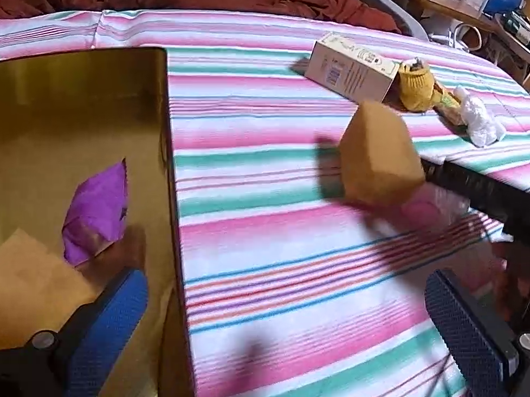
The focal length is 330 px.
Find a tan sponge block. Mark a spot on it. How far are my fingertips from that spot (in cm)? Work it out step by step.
Where the fingertips would meet: at (283, 257), depth ≈ 13.1 cm
Tan sponge block: at (382, 171), depth ≈ 22.5 cm
Forward = object depth − fingertip depth = 22.5 − 13.1 = 9.4 cm
Right of the fingertips ≈ 6.8 cm
Down from the fingertips ≈ -3.4 cm
Total distance = √(forward² + right² + down²) = √(9.4² + 6.8² + (-3.4)²) = 12.1 cm
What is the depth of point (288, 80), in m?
0.37
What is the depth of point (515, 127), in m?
0.48
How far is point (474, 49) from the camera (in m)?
1.13
